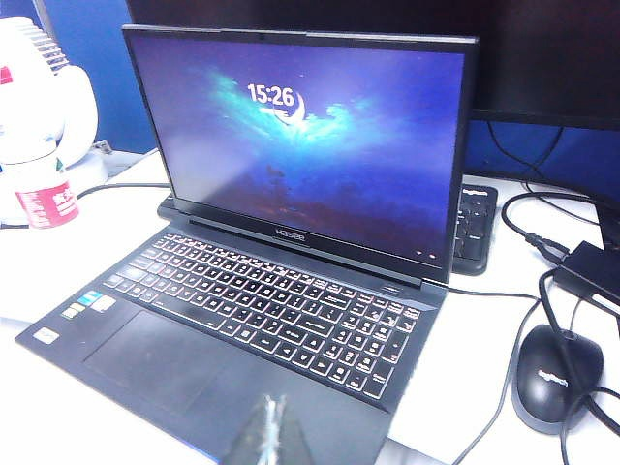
forward gripper travel left to the black keyboard at [341, 334] (cm) ... 23.4
axial distance tip to the laptop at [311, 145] (cm) ... 33.8
the black keyboard at [341, 334] side relative to gripper (left/right) ... right
